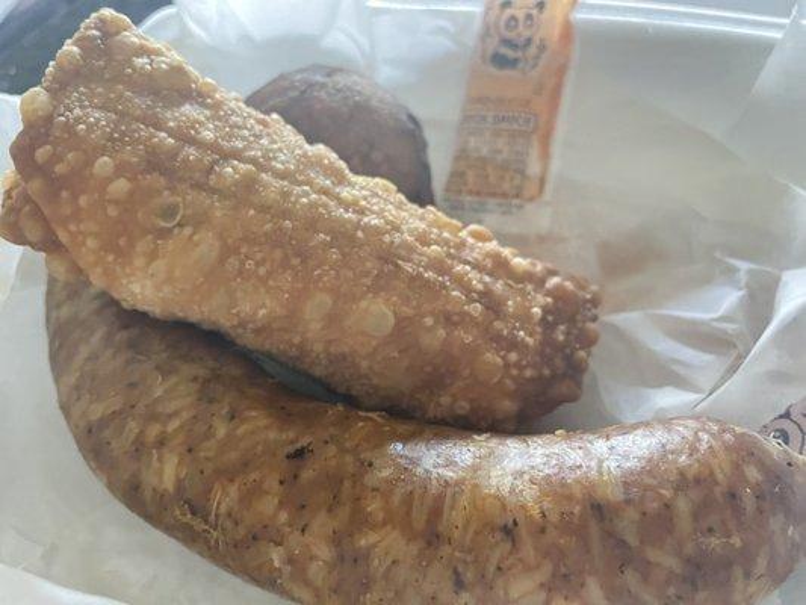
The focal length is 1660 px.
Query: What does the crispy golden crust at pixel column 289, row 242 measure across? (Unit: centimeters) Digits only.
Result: 4.0
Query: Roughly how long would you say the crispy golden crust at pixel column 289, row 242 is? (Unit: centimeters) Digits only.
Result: 12.0
